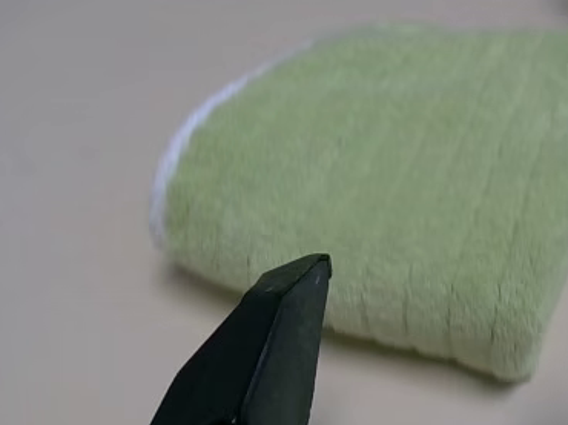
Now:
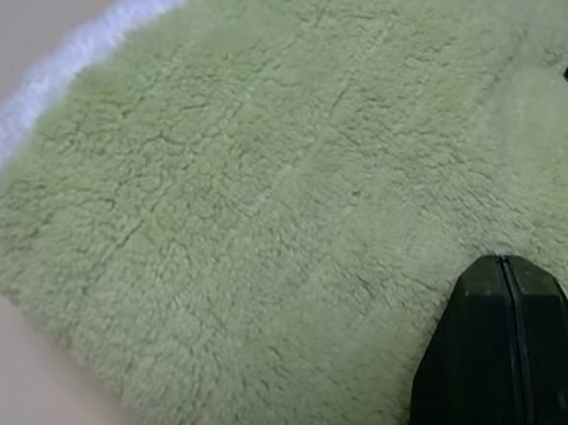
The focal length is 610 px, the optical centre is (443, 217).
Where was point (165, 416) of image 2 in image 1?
hidden
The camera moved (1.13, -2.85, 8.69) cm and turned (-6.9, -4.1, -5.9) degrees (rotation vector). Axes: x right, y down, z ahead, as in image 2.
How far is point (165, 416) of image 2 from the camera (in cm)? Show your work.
Match in image 1: hidden, so can't triangulate
Depth by eye ≈ 14.3 cm
